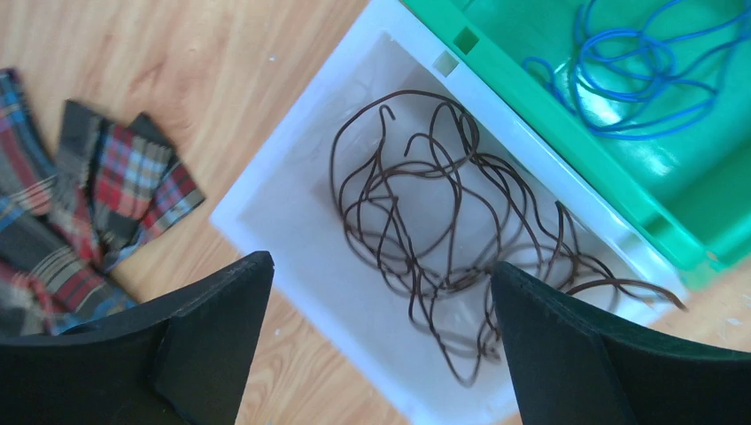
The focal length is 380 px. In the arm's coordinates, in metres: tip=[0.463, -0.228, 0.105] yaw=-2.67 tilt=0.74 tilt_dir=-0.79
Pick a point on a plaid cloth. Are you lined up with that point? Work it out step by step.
Plaid cloth: pixel (87, 207)
Where the gripper would land if it went straight down: (417, 226)
Error right in the picture ≈ -0.235 m
Error up in the picture ≈ -0.001 m
Picture right, in the arm's axes = (cos(yaw), sin(yaw)) = (cos(-2.67), sin(-2.67)) = (-0.891, -0.454)
Picture up, in the arm's axes = (-sin(yaw), cos(yaw)) = (0.454, -0.891)
Move = error right × picture right + error up × picture up = -0.235 × (-0.891, -0.454) + (-0.001) × (0.454, -0.891) = (0.209, 0.108) m
Goal = tip + move = (0.463, -0.228) + (0.209, 0.108) = (0.672, -0.120) m
Length of the move = √(0.209² + 0.108²) = 0.235 m
Lined up (within 0.02 m)? 0.235 ≥ 0.02, so no
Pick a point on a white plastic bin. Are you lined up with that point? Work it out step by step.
White plastic bin: pixel (274, 216)
Where the gripper would land if it went straight down: (417, 226)
Error right in the picture ≈ -0.056 m
Error up in the picture ≈ 0.012 m
Picture right, in the arm's axes = (cos(yaw), sin(yaw)) = (cos(-2.67), sin(-2.67)) = (-0.891, -0.454)
Picture up, in the arm's axes = (-sin(yaw), cos(yaw)) = (0.454, -0.891)
Move = error right × picture right + error up × picture up = -0.056 × (-0.891, -0.454) + 0.012 × (0.454, -0.891) = (0.055, 0.015) m
Goal = tip + move = (0.463, -0.228) + (0.055, 0.015) = (0.518, -0.213) m
Length of the move = √(0.055² + 0.015²) = 0.057 m
Lined up (within 0.02 m)? 0.057 ≥ 0.02, so no
